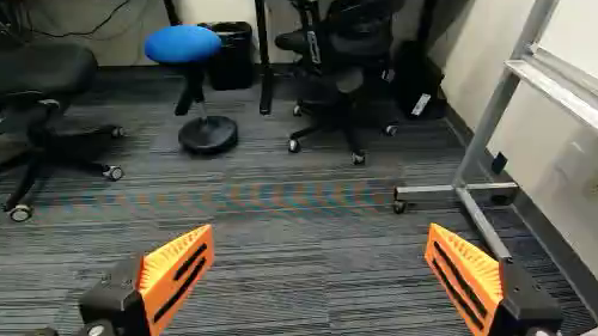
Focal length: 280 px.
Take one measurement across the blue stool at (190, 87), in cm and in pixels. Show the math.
Real size ≈ 62.3 cm
Opposite edges: (179, 26), (203, 154)
Apparent size = √((203 − 179)² + (154 − 26)²) = 130 px
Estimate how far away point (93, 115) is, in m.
1.898
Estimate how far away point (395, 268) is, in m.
1.089
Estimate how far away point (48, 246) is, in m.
1.147
